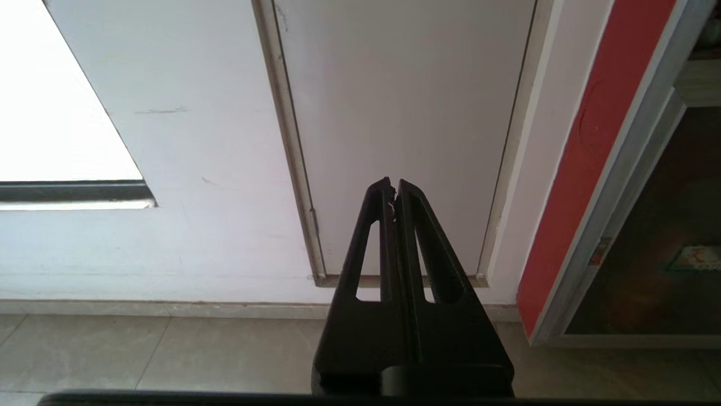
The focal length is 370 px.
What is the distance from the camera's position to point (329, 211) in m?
1.058

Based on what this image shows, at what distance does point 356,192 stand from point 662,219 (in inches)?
26.57

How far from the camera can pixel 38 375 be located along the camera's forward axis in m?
1.284

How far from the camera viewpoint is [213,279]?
4.127ft

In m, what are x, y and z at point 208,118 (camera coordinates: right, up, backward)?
(-0.363, 0.207, -0.849)

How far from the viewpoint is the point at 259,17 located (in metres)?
0.715

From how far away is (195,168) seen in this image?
3.115 ft

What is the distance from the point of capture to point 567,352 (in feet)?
3.844

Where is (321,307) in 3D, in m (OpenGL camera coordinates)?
(-0.148, -0.356, -1.303)

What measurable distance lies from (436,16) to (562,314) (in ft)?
2.562

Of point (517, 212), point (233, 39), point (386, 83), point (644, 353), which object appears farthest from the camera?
point (644, 353)

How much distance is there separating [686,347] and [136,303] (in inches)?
69.99

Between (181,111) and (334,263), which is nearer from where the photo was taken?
(181,111)

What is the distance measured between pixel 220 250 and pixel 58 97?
577 mm

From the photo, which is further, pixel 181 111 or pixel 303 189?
pixel 303 189

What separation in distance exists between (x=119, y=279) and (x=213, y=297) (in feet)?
1.114

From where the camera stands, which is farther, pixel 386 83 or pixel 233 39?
pixel 386 83

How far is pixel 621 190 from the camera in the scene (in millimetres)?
686

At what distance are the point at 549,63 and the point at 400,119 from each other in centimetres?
32.0

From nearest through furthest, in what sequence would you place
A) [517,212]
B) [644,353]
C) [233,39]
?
[233,39] → [517,212] → [644,353]

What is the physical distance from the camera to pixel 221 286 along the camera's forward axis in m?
1.285

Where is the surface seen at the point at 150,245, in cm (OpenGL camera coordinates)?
(-68.4, -12.2, -116.6)

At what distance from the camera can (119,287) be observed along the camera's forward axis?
4.390 ft
